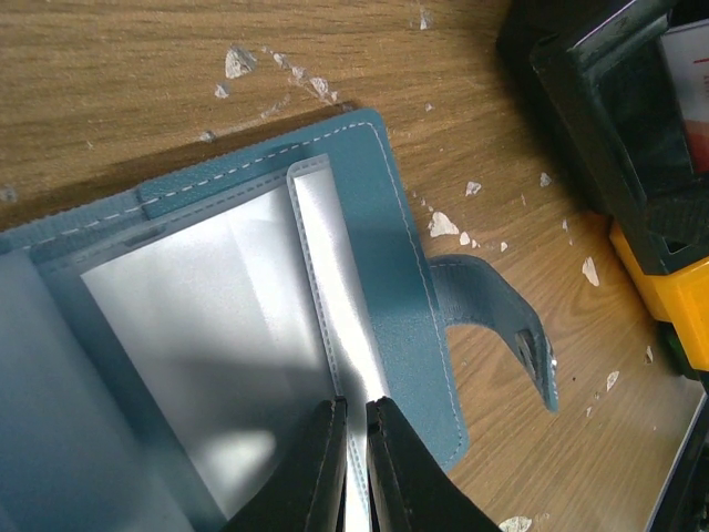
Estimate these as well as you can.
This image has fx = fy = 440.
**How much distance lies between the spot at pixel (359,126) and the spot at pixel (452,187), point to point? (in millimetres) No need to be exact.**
42

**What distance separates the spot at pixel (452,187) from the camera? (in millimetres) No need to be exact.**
127

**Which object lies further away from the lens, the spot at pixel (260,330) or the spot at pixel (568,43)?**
spot at pixel (568,43)

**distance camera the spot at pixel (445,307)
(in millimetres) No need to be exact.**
119

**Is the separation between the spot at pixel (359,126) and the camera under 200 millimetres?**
yes

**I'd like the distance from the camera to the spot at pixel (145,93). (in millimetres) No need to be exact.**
71

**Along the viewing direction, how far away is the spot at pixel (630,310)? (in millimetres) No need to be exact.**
246

